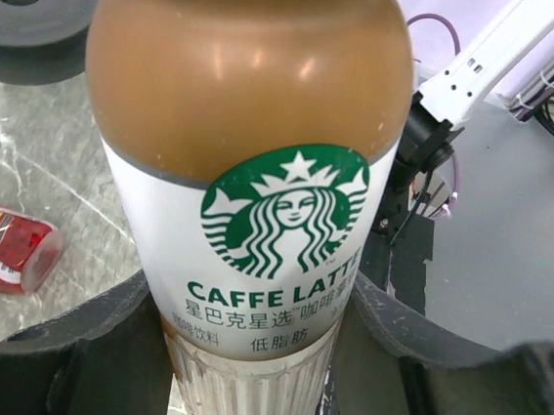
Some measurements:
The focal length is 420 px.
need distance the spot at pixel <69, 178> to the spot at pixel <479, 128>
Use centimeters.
65.3

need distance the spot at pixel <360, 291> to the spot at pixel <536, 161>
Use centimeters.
76.5

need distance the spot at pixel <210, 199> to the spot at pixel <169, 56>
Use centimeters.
2.1

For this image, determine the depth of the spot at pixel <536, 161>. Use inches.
28.7

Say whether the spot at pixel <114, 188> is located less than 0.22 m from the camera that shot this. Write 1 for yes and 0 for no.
0

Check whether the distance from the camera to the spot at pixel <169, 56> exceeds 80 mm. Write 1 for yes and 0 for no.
0

